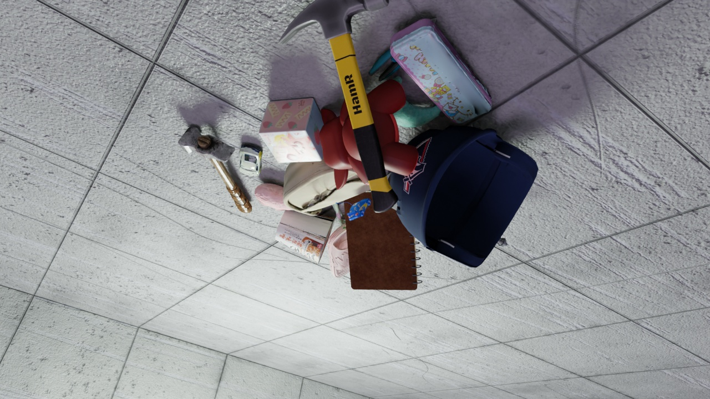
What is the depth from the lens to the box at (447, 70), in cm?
79.1
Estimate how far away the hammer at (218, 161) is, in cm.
115.3
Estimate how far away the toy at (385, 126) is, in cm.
86.3
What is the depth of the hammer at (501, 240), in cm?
106.7
